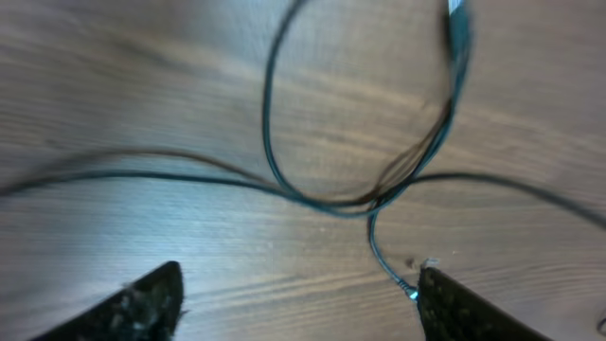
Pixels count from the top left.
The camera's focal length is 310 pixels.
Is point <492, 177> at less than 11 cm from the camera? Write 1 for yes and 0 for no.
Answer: 0
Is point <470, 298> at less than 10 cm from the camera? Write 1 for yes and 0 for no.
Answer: 1
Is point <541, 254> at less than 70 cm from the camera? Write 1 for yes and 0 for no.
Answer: 1
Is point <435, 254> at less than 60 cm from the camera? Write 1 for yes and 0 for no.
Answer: 1
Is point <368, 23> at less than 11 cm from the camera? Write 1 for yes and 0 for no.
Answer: 0
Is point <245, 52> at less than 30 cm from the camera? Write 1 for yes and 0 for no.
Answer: 1
